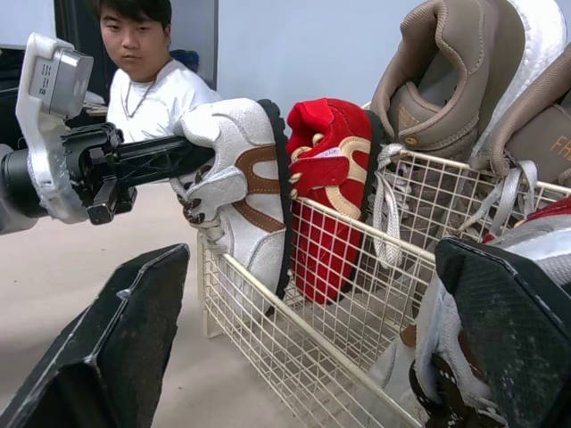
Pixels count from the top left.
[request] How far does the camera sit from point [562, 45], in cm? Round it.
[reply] Close to 20 cm.
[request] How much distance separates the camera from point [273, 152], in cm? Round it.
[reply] The depth is 24 cm.
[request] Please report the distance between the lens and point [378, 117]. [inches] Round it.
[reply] 11 in.
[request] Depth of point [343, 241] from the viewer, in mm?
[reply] Estimated at 249 mm.
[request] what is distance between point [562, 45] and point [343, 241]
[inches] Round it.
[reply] roughly 7 in
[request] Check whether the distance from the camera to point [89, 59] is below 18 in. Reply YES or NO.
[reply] YES
